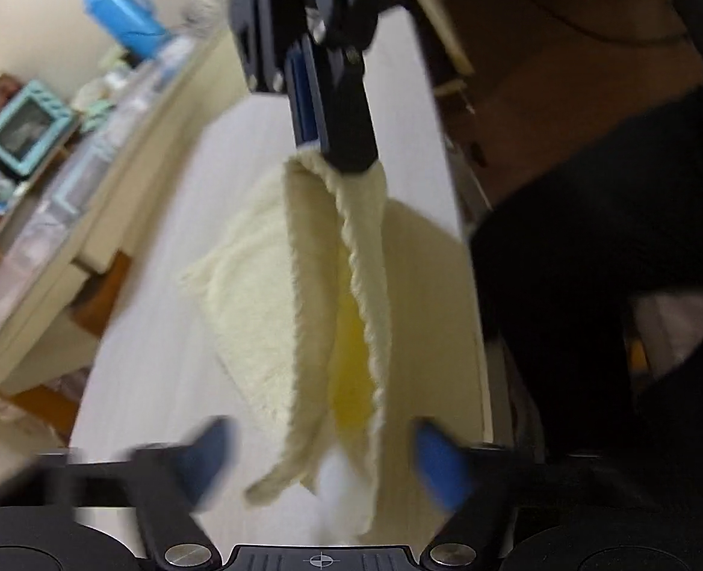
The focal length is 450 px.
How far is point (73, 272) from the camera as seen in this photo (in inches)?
16.66

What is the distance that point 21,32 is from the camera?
130.7 centimetres

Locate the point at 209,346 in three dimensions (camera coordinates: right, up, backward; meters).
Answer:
(-0.097, -0.041, -0.295)

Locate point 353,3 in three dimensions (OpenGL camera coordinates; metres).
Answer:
(0.002, 0.081, -0.111)

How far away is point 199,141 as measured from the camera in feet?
1.965

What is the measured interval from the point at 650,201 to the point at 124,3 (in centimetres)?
126.8

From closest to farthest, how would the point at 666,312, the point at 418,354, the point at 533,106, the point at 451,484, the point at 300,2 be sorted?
the point at 451,484, the point at 300,2, the point at 418,354, the point at 666,312, the point at 533,106

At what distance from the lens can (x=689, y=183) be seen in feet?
0.962

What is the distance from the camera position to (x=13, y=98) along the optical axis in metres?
1.434

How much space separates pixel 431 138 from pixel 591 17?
69.67 inches

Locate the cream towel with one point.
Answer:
(294, 304)

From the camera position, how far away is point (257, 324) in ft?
0.875

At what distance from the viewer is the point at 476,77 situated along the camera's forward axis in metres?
1.534

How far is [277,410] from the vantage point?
0.733 feet

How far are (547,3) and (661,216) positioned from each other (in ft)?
6.246

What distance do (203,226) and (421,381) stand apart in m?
0.303

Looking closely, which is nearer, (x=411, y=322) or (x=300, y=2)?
(x=300, y=2)

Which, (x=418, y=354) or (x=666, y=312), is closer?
(x=418, y=354)
